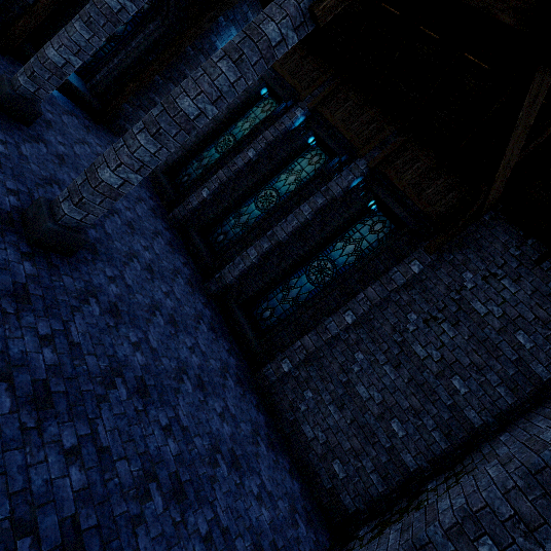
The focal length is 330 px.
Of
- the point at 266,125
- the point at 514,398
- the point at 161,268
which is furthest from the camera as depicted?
the point at 266,125

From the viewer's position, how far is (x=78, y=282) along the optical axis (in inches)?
224

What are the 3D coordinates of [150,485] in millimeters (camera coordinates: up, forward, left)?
(-2619, 4378, 1549)

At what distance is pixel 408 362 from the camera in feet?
23.3

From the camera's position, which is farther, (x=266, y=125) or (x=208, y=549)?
(x=266, y=125)

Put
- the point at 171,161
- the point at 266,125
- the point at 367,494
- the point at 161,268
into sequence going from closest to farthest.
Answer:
the point at 367,494, the point at 161,268, the point at 266,125, the point at 171,161

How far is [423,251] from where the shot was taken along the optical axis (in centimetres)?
746

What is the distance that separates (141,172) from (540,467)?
254 inches

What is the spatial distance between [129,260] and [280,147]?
226 inches

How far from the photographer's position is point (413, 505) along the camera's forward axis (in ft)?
18.7

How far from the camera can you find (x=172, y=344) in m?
6.71

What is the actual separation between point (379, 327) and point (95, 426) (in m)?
5.68

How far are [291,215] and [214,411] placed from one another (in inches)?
208

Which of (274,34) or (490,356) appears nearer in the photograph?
(274,34)

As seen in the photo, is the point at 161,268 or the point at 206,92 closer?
the point at 206,92

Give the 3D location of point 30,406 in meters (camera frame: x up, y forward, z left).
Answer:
(-1.41, 3.83, 2.65)

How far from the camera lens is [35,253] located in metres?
5.33

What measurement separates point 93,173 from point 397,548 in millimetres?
6463

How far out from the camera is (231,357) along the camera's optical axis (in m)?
8.43

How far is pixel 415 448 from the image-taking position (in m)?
6.69

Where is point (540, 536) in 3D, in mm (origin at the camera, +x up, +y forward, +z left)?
(-2613, 3294, -2672)

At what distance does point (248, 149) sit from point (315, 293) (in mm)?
5134

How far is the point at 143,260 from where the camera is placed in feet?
26.1
